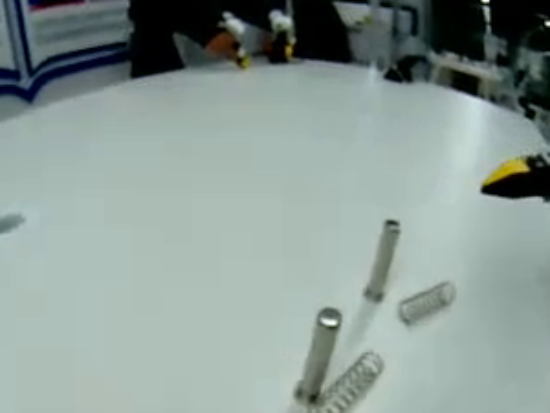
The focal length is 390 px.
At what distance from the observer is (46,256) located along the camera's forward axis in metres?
0.279

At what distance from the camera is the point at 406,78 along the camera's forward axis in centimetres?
140.2

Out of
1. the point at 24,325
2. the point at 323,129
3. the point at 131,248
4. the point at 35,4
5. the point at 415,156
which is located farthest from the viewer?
the point at 35,4

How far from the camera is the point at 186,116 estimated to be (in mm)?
673

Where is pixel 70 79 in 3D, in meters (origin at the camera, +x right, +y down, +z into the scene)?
(-1.134, -0.819, 2.014)

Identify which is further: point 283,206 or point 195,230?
point 283,206

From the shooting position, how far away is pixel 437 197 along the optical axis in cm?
43.9

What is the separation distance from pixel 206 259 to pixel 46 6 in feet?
7.239

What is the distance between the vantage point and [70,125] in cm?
65.4

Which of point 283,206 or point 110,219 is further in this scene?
point 283,206

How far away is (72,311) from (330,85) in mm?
972

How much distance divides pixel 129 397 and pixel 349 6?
110.54 inches

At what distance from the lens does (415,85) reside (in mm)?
1337

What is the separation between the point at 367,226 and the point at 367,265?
6.2cm

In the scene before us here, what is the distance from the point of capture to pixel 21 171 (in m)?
0.453

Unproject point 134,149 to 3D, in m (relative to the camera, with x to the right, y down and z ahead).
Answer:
(-0.188, -0.084, 0.512)

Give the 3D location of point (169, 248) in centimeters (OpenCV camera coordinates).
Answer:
(-8.3, 3.3, 29.9)

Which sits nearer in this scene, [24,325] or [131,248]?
[24,325]

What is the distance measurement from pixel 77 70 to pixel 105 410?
2.348 meters

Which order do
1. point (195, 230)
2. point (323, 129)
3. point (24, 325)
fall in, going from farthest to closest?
point (323, 129) > point (195, 230) > point (24, 325)

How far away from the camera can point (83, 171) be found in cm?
44.3

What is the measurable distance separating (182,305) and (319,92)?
799 mm

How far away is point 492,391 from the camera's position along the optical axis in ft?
0.653
